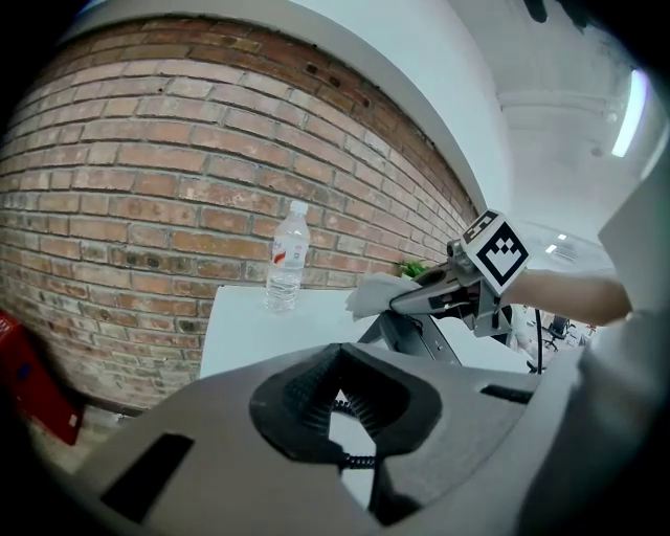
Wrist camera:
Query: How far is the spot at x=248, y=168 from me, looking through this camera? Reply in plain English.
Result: About 11.7 in from the camera.
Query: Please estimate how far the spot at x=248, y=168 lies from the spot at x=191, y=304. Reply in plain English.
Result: 14.4 in
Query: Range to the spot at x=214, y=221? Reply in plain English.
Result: Its depth is about 11.8 in.
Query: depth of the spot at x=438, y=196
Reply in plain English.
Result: Looks like 26.9 in.
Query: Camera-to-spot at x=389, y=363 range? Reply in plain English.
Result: It's 2.7 in away.
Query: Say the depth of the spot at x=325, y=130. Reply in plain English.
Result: About 13.6 in.
